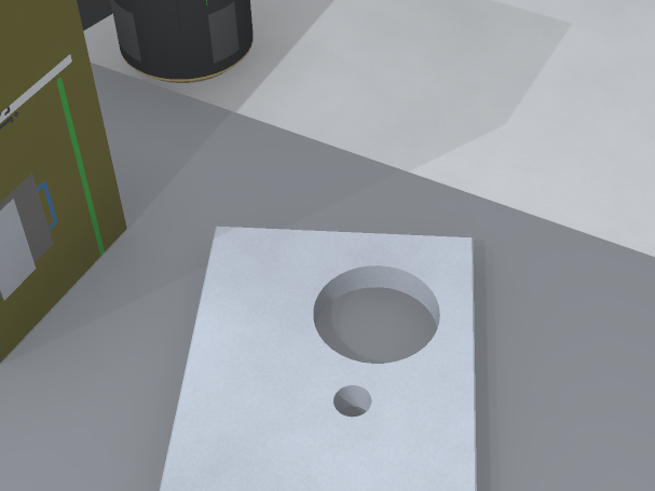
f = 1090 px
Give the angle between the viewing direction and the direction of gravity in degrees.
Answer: 43 degrees
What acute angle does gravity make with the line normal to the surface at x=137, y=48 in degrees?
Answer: 90 degrees
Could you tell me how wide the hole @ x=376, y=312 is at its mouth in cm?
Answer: 3.8cm
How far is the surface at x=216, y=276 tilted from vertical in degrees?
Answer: 90 degrees
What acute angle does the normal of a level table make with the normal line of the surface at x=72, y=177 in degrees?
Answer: 90 degrees
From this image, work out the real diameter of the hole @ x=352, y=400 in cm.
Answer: 1.1cm
